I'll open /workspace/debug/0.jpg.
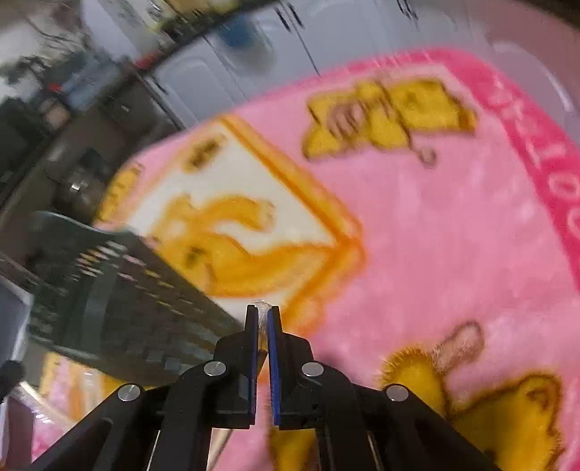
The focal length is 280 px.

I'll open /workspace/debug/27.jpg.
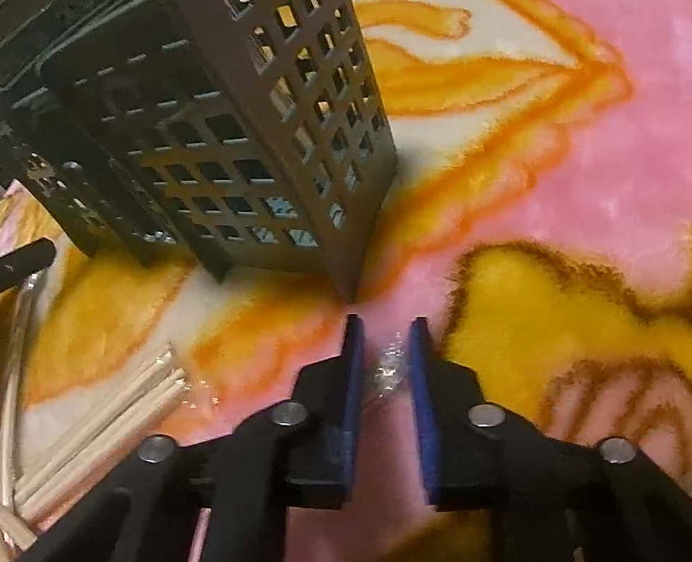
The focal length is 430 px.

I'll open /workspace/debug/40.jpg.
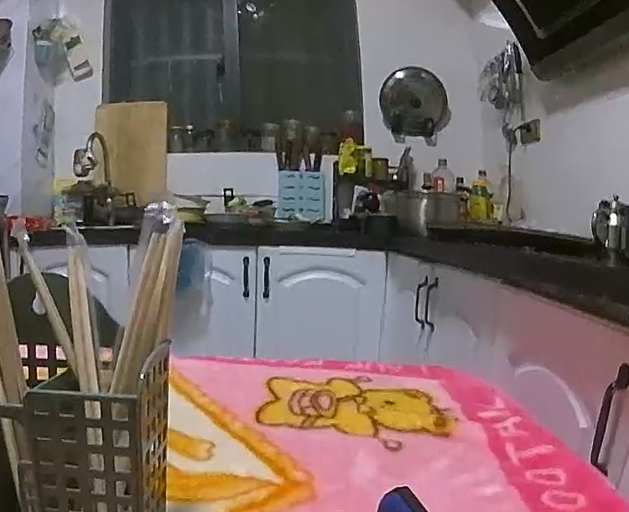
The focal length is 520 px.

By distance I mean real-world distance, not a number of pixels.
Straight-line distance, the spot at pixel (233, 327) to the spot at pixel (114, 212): 787 mm.
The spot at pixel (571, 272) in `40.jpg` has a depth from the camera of 547 mm.
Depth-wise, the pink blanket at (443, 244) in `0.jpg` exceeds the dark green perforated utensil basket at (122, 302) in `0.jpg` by 70 mm.
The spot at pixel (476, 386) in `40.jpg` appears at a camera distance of 640 mm.
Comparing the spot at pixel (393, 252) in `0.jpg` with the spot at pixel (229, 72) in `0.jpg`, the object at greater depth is the spot at pixel (229, 72) in `0.jpg`.
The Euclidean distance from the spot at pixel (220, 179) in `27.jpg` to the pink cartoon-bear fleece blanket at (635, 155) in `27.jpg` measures 145 mm.
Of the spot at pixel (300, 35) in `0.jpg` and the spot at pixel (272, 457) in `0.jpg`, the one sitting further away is the spot at pixel (300, 35) in `0.jpg`.
